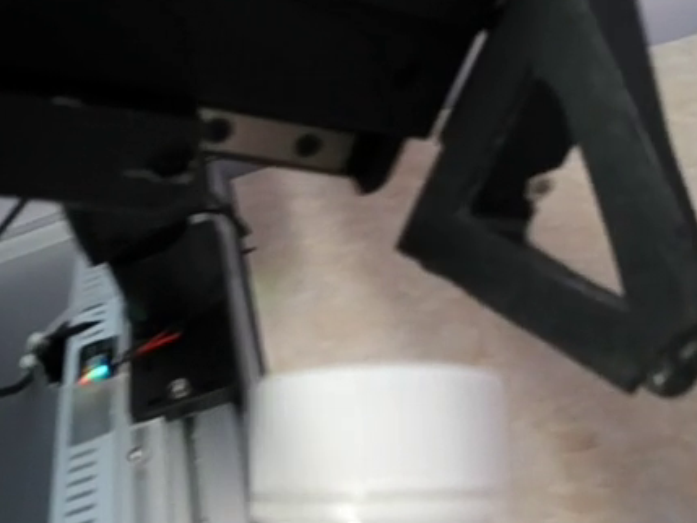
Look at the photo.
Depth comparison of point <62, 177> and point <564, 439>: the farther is point <564, 439>.
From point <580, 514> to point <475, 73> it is 26.4 cm.
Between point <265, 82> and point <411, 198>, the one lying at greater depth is point <411, 198>.
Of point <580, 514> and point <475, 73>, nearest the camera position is point <475, 73>.
